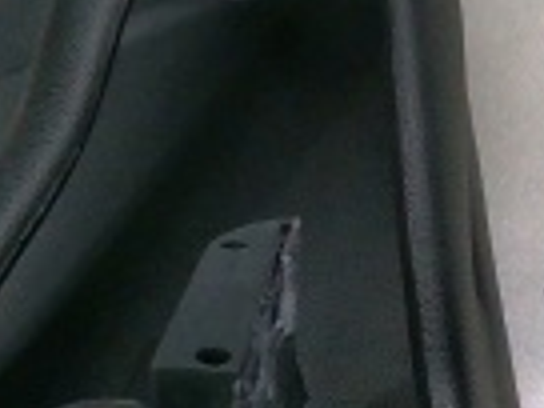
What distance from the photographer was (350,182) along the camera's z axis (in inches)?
5.92

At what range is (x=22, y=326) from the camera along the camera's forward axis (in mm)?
139

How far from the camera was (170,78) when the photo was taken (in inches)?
7.06

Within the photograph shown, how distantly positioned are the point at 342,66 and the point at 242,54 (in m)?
0.022

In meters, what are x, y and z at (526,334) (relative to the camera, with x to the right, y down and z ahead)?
(0.044, 0.022, 0.144)

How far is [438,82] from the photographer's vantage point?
112 mm

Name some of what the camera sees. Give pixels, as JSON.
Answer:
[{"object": "flip-flop strap", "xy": [438, 234]}]

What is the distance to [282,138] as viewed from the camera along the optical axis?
0.160 meters

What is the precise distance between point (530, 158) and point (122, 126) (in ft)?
0.263

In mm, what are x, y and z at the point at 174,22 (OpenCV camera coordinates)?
(-20, -39, 192)

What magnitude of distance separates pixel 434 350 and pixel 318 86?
0.087 meters

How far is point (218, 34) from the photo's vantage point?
0.607ft

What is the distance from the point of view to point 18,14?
0.197m

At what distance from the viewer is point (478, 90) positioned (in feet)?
0.601
